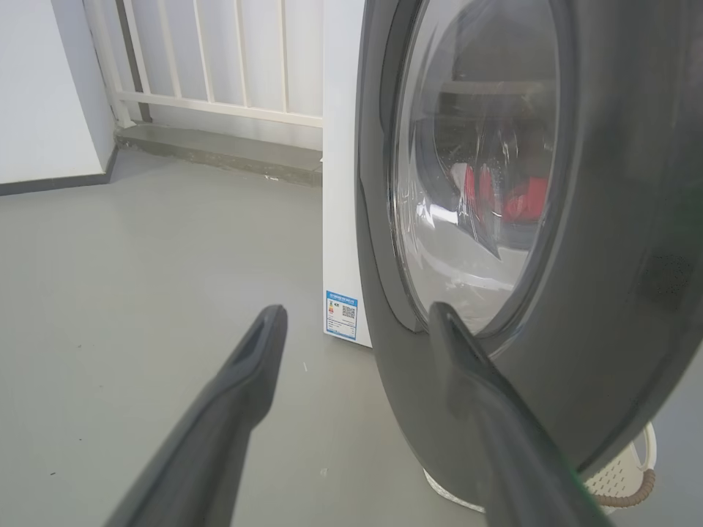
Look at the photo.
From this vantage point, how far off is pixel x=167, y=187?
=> 1.46 m
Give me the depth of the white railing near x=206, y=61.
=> 1.48 m
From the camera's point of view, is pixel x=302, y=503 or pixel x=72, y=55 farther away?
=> Pixel x=72, y=55
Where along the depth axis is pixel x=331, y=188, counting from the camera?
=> 0.56 m
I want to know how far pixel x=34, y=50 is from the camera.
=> 1.21 m
